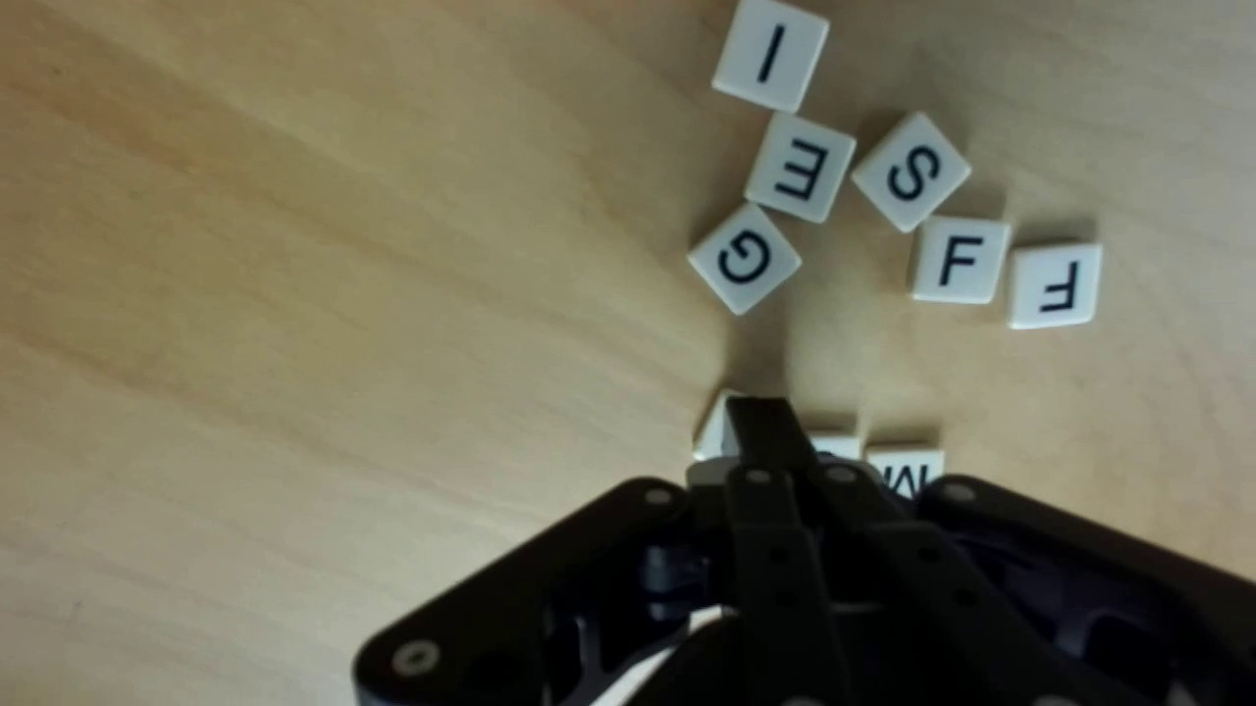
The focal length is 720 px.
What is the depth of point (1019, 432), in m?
0.18
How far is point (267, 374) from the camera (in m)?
0.17
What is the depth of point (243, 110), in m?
0.15
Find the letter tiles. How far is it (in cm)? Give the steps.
Location: (802, 167)
Edges: (785, 212), (816, 123)
Apparent size = sqrt((816 - 785)**2 + (212 - 123)**2) = 94 px
Actual size ~ 1.9 cm
Depth = focal length * actual size / apparent size = 720 * 1.9 / 94 = 14.6 cm
